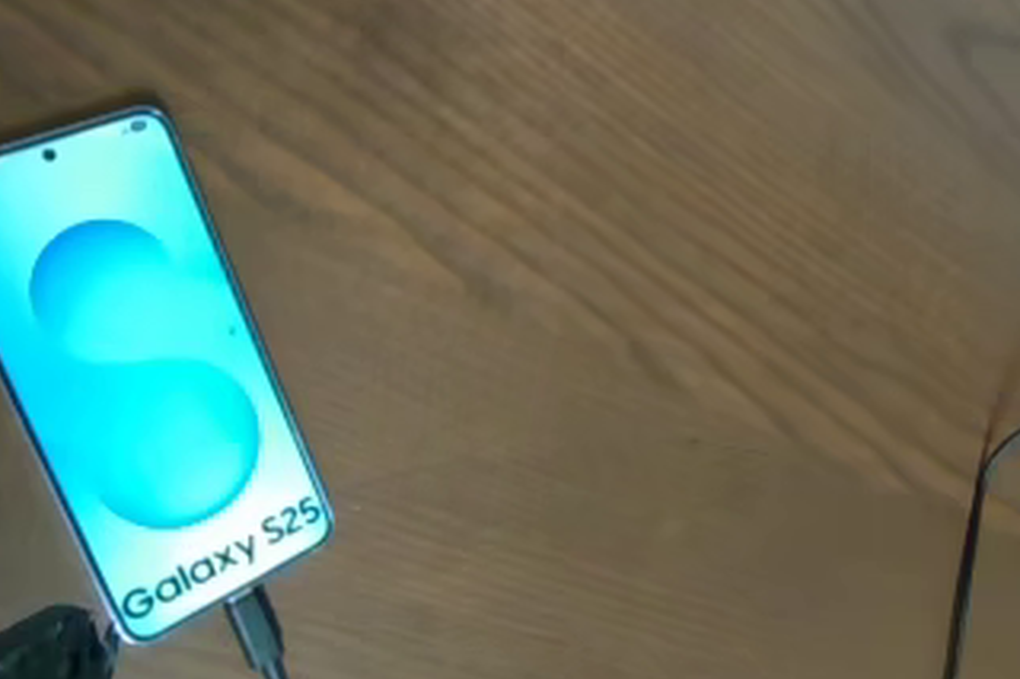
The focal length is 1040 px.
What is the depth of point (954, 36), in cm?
56.4
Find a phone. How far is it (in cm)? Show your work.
Position in the image: (65, 211)
Edges: (33, 139), (243, 587)
Apparent span = √((243 − 33)² + (587 − 139)²) = 495 px
Physical span ≈ 14.4 cm
Depth = focal length × physical span ÷ apparent span = 1040 × 14.4 ÷ 495 = 30.3 cm
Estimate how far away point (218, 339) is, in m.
0.312
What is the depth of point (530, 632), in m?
0.389
